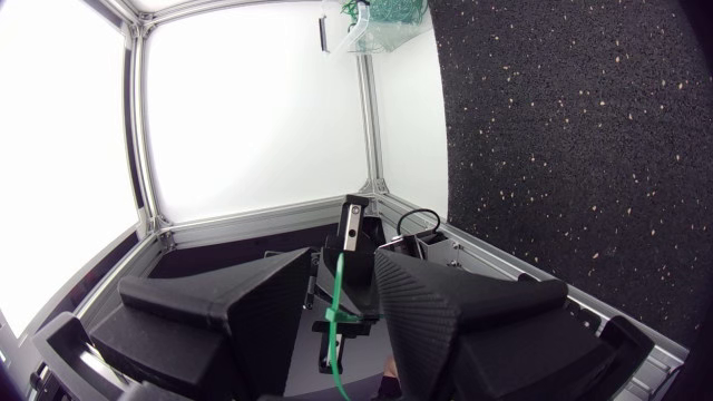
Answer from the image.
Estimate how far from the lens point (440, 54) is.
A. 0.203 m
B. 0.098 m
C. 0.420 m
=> C. 0.420 m
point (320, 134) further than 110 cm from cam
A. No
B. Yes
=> A. No
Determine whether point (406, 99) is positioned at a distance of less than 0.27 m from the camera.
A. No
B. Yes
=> A. No
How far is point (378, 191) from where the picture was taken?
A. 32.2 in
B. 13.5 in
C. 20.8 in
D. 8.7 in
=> A. 32.2 in
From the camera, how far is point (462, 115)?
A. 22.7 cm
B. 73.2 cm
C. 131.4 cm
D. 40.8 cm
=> D. 40.8 cm
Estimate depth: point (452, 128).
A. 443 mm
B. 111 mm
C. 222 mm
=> A. 443 mm
